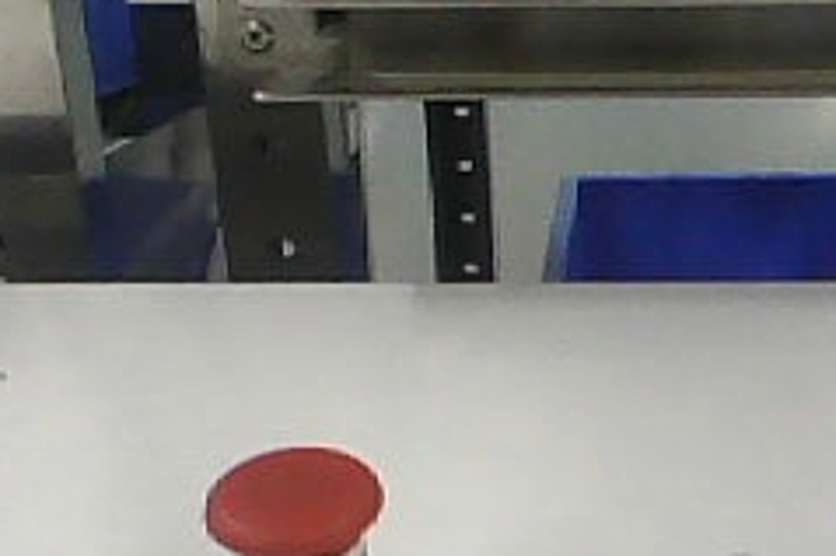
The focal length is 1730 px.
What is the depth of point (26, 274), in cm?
72.5
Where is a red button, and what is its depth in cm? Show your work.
Pixel: (292, 505)
Edges: (208, 507), (379, 507)
Apparent size = 379 − 208 = 171 px
Actual size ≈ 3.6 cm
Distance from the camera = focal length × actual size / apparent size = 1730 × 3.6 / 171 = 36.4 cm
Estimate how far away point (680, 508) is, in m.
0.492
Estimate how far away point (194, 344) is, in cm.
58.0
